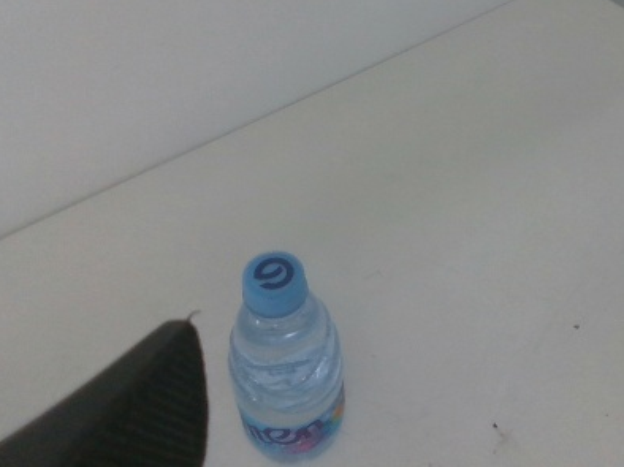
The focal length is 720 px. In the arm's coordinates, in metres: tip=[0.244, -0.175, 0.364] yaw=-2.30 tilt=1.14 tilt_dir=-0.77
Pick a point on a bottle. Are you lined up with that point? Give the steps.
Bottle: at (284, 339)
Spot straight below the gripper: below the image
Offset right in the image ≈ -0.049 m
Offset up in the image ≈ 0.142 m
Image right, in the arm's axes = (cos(yaw), sin(yaw)) = (cos(-2.30), sin(-2.30)) = (-0.666, -0.746)
Image up, in the arm's axes = (-sin(yaw), cos(yaw)) = (0.746, -0.666)
Move = offset right × image right + offset up × image up = -0.049 × (-0.666, -0.746) + 0.142 × (0.746, -0.666) = (0.139, -0.058) m
Goal = tip + move = (0.244, -0.175) + (0.139, -0.058) = (0.383, -0.233) m
Distance to move = √(0.139² + (-0.058)²) = 0.151 m
Lined up (within 0.02 m)? 0.151 ≥ 0.02, so no
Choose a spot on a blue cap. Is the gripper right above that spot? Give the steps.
Blue cap: at (274, 271)
Spot straight below the gripper: below the image
Offset right in the image ≈ -0.053 m
Offset up in the image ≈ 0.157 m
Image right, in the arm's axes = (cos(yaw), sin(yaw)) = (cos(-2.30), sin(-2.30)) = (-0.666, -0.746)
Image up, in the arm's axes = (-sin(yaw), cos(yaw)) = (0.746, -0.666)
Move = offset right × image right + offset up × image up = -0.053 × (-0.666, -0.746) + 0.157 × (0.746, -0.666) = (0.152, -0.065) m
Goal = tip + move = (0.244, -0.175) + (0.152, -0.065) = (0.396, -0.240) m
Distance to move = √(0.152² + (-0.065)²) = 0.165 m
Lined up (within 0.02 m)? 0.165 ≥ 0.02, so no
